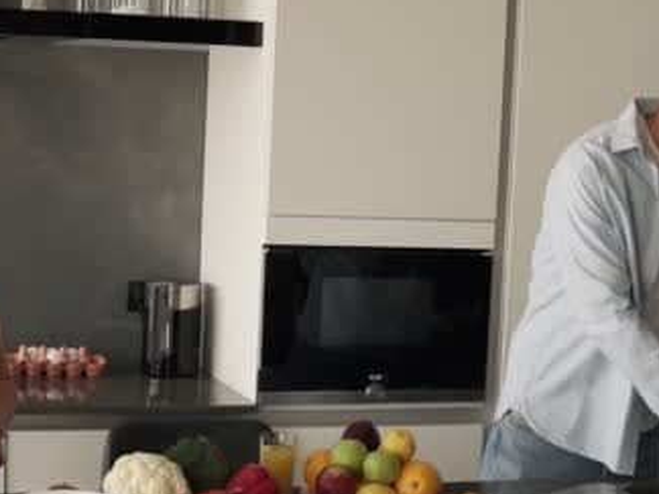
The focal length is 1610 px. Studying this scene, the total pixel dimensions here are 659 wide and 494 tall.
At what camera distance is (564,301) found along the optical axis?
324cm

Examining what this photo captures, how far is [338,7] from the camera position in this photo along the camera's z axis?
3995mm

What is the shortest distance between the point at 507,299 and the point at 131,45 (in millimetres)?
1268

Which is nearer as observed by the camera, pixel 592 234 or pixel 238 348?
pixel 592 234

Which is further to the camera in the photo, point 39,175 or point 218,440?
point 39,175

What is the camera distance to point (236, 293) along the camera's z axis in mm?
4265

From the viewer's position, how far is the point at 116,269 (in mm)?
4606

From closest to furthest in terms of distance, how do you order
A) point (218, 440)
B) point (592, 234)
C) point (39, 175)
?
point (592, 234), point (218, 440), point (39, 175)

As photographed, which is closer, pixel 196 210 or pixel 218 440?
pixel 218 440

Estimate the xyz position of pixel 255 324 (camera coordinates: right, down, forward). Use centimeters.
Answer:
(-19, 20, 409)

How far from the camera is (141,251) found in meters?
4.62

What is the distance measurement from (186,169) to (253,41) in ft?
2.39

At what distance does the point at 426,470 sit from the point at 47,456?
1.41 metres

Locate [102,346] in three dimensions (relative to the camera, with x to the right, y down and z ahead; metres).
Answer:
(-0.65, 0.29, 4.60)

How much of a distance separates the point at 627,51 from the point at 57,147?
1584mm

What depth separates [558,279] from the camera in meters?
3.26

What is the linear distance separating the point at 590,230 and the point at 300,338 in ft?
3.78

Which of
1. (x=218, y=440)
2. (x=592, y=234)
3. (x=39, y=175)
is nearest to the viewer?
(x=592, y=234)

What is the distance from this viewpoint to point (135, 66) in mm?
4583

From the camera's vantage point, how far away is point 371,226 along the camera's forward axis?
4099mm

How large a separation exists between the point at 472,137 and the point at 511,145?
0.12 meters

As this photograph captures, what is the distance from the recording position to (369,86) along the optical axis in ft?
13.3

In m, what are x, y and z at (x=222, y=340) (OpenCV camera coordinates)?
(-0.29, 0.26, 4.39)
